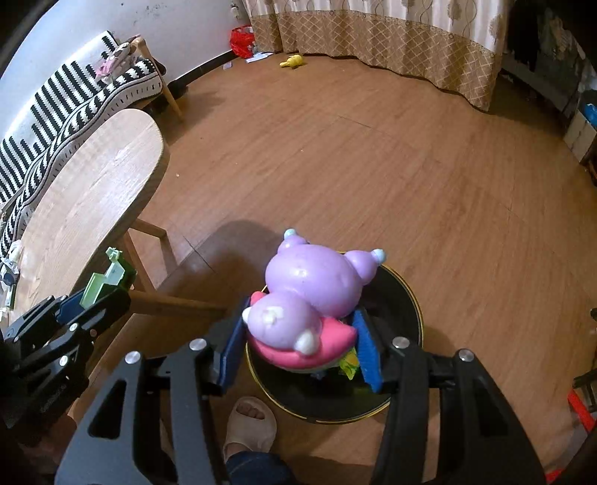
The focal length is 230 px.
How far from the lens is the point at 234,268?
2.104 ft

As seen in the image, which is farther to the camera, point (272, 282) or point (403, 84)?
point (403, 84)

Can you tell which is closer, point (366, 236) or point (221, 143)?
point (366, 236)

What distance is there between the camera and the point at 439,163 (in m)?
0.71

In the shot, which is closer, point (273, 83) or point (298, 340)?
point (298, 340)

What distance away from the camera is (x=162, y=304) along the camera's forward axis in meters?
0.41

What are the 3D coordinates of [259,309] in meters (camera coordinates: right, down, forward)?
(-0.017, 0.027, 0.092)

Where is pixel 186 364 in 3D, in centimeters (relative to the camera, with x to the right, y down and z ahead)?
(-4.0, 4.2, 6.5)

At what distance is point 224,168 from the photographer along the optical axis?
2.757 feet

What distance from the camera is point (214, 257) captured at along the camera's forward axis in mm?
667

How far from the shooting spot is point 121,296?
11.8cm

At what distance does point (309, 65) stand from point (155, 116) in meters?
1.21

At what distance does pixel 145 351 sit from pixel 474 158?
1.44m

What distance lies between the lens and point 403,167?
720mm

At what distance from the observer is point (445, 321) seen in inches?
19.17

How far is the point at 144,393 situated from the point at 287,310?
0.07 meters

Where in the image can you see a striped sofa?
(75, 100)

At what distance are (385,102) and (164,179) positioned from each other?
1.12 meters
